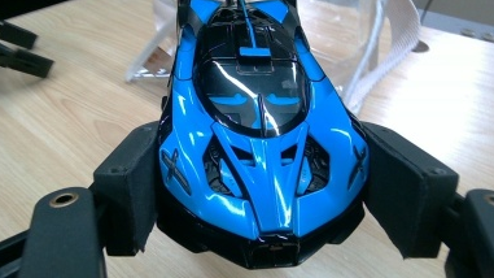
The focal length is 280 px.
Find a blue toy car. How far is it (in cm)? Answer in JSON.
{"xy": [265, 155], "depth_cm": 7.7}
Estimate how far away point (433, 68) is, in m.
0.378
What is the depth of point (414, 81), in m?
0.355
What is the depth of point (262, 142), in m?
0.079
